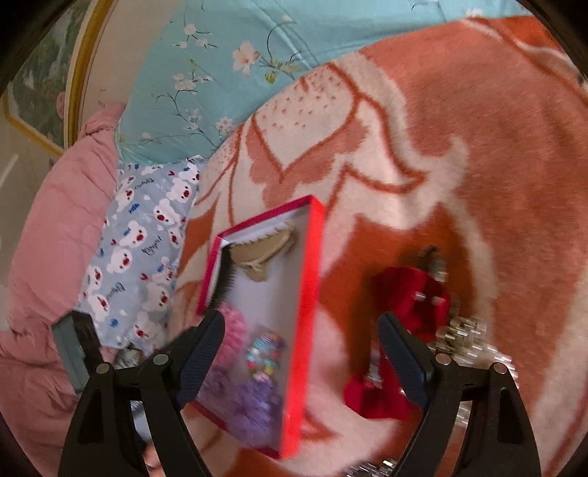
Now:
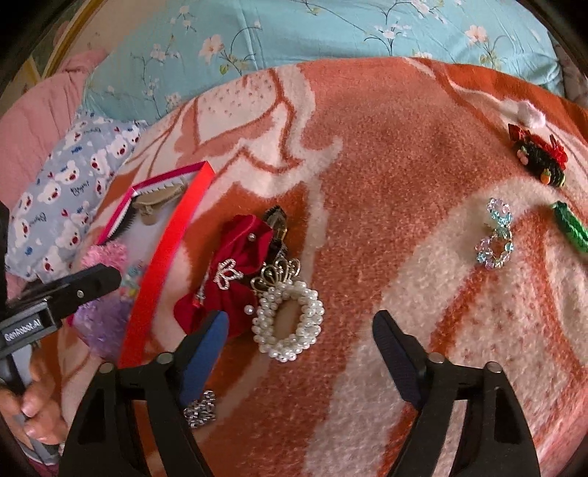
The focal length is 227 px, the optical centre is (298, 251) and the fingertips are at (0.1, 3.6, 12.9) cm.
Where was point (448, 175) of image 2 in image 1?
[583, 180]
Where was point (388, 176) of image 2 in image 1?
[534, 188]
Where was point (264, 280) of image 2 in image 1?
[445, 347]
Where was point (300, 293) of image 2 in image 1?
[493, 360]
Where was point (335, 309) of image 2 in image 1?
[523, 370]
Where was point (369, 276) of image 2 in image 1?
[548, 326]
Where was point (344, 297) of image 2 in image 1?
[530, 355]
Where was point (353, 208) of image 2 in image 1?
[515, 239]
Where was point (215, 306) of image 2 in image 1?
[396, 386]
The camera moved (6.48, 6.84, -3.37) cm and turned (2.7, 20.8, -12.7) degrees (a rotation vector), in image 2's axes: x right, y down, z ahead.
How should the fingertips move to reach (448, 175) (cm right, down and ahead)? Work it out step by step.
Match in image 1: (583, 180)
Lens distortion: too large to triangulate
Depth: about 17.2 cm
Right of the camera: about 14.3 cm
Down from the camera: about -7.3 cm
From the fingertips = (right, down, depth) - fingertips = (14.3, -7.3, 17.2) - (0.1, 3.6, 12.9) = (14.2, -10.9, 4.3) cm
Between the fingers? no
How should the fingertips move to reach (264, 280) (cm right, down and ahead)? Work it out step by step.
Match in image 1: (445, 347)
Lens distortion: too large to triangulate
Depth: about 18.5 cm
Right of the camera = (x - centre x) * depth / focal length = (264 - 298) * 18.5 / 227 = -2.8 cm
Down from the camera = (y - centre y) * depth / focal length = (280 - 251) * 18.5 / 227 = 2.4 cm
From the fingertips = (right, down, depth) - fingertips = (-2.8, 2.4, 18.5) - (0.1, 3.6, 12.9) = (-2.9, -1.2, 5.6) cm
Between the fingers? no
